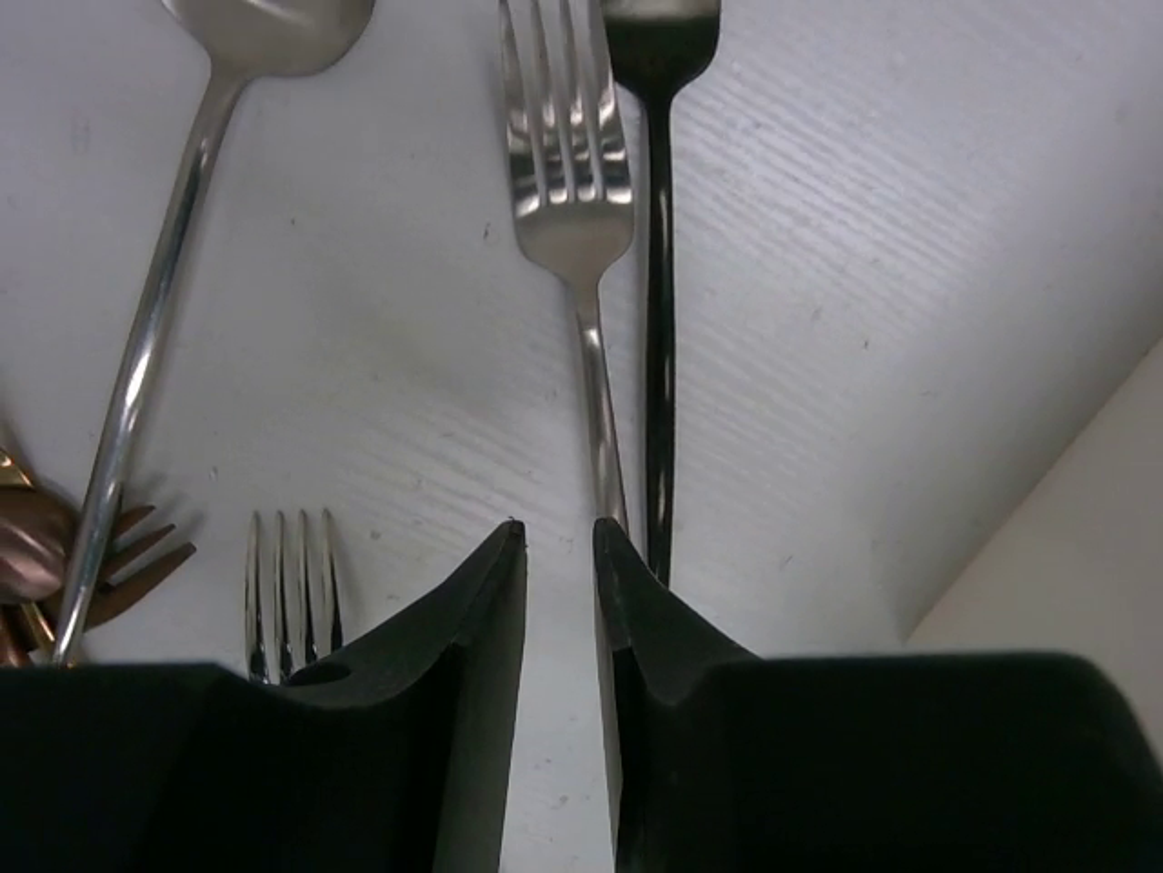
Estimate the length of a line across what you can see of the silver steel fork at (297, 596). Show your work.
Physical span: about 2.6 cm
Edges: (245, 599), (336, 595)
Apparent span = sqrt((336 - 245)^2 + (599 - 595)^2) = 91 px
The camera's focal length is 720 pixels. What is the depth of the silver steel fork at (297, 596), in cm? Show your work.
Depth = focal length * physical span / apparent span = 720 * 2.6 / 91 = 20.6 cm
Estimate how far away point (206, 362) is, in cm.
17.2
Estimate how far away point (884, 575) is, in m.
0.21
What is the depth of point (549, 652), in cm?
21.0
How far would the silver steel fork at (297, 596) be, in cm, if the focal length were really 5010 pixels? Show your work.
Depth = focal length * physical span / apparent span = 5010 * 2.6 / 91 = 143.1 cm
